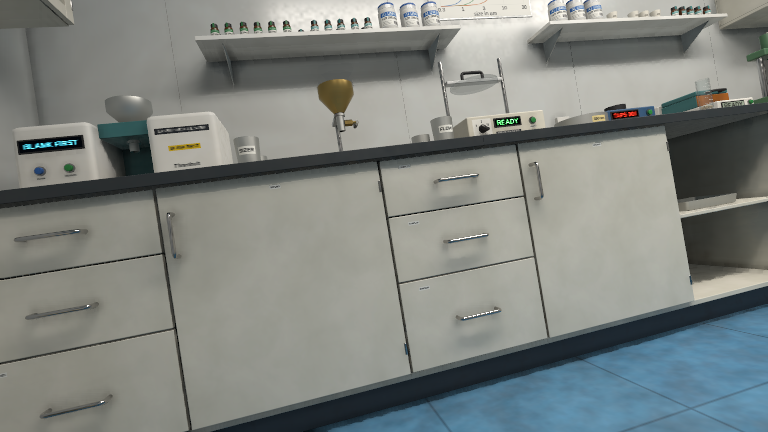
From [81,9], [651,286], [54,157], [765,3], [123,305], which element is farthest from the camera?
[765,3]

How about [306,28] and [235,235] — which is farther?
[306,28]

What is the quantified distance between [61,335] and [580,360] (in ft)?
5.34

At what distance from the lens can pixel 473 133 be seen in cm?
142.5

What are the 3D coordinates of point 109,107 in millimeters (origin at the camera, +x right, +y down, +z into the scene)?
(-935, -369, 1264)

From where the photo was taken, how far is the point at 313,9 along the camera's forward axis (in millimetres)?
1854

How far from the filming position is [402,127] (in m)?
1.92

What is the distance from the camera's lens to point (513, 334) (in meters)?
1.26

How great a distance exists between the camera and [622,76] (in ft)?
7.33

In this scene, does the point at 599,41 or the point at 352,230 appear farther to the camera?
the point at 599,41

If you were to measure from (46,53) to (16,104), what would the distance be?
29.4cm

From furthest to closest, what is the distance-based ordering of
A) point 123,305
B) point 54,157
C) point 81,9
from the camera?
point 81,9 → point 54,157 → point 123,305

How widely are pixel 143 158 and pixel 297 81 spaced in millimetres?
776

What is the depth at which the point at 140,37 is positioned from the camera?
167.9 centimetres

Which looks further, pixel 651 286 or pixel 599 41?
pixel 599 41

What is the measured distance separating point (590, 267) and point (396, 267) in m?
0.72

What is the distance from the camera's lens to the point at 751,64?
8.082ft

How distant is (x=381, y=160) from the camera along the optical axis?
1220mm

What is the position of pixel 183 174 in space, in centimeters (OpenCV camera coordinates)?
(-56.3, -11.7, 104.2)

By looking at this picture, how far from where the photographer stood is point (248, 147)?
115.3cm

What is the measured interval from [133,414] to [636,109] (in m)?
2.17

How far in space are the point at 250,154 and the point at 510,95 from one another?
152.2cm

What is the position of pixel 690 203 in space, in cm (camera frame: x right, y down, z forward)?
(128.9, -5.3, 156.1)
